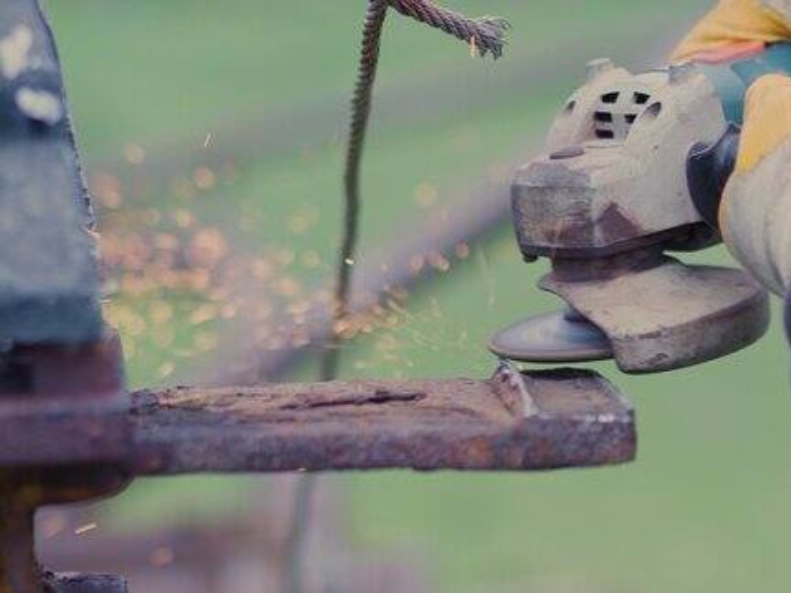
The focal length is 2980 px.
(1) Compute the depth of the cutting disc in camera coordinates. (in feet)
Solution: 5.5 feet.
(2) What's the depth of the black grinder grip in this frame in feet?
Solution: 5.3 feet.
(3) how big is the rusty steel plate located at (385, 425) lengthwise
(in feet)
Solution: 0.8 feet.
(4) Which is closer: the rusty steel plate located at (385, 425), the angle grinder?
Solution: The rusty steel plate.
